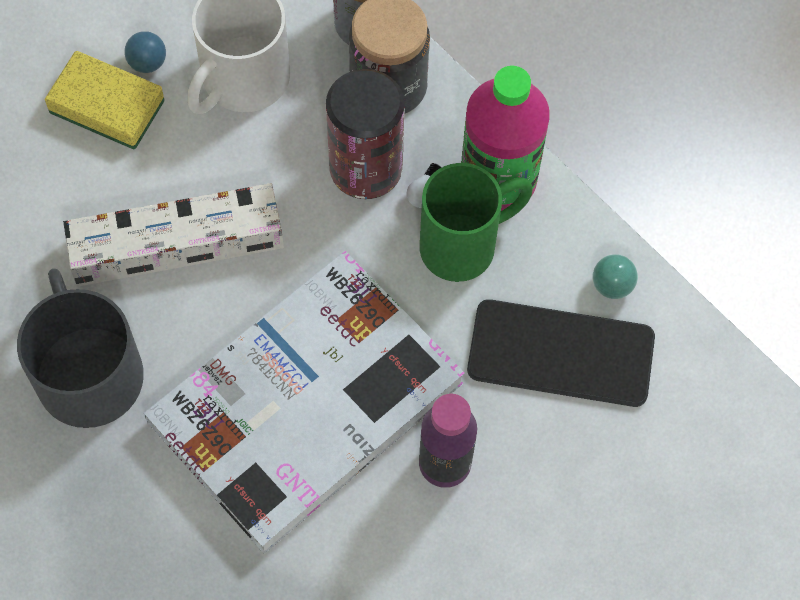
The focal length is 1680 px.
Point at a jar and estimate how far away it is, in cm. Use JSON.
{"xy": [392, 45], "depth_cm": 144.2}
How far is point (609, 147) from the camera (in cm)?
254.1
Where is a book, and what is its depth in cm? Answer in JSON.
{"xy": [304, 400], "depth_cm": 139.8}
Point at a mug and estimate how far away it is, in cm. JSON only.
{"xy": [464, 209], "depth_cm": 148.0}
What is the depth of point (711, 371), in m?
1.440
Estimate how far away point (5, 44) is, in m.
1.559
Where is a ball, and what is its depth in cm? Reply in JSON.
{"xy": [615, 276], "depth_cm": 143.3}
